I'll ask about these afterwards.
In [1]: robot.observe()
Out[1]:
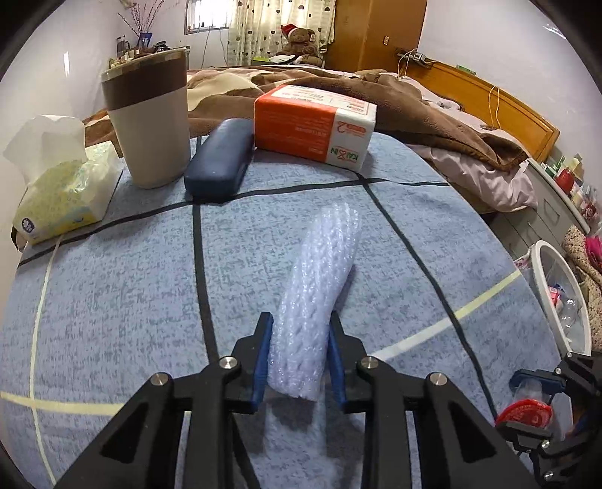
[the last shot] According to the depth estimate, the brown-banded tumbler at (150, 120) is 141 mm from the camera.
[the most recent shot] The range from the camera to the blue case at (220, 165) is 184 mm.
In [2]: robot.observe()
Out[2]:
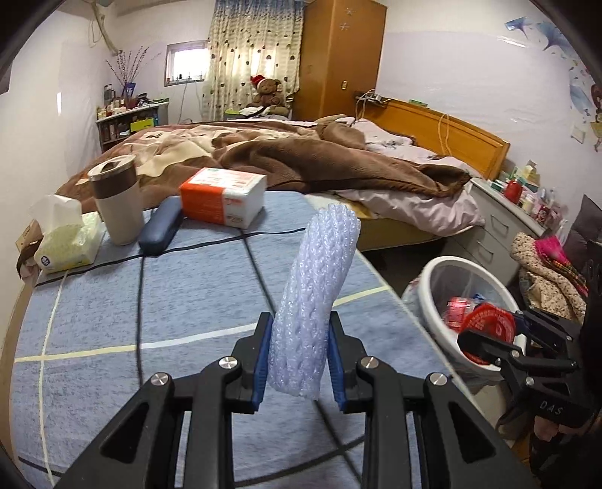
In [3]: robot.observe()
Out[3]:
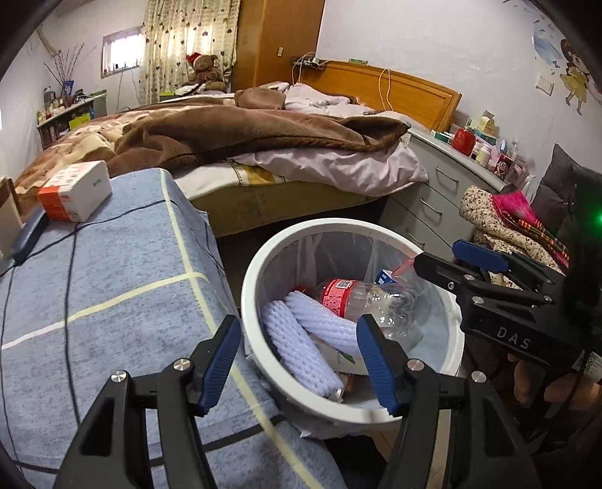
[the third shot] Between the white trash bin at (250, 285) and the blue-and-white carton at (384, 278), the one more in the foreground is the white trash bin.
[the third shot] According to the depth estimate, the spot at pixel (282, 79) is 1516 mm from the camera.
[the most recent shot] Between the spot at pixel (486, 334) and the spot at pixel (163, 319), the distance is 231 mm.
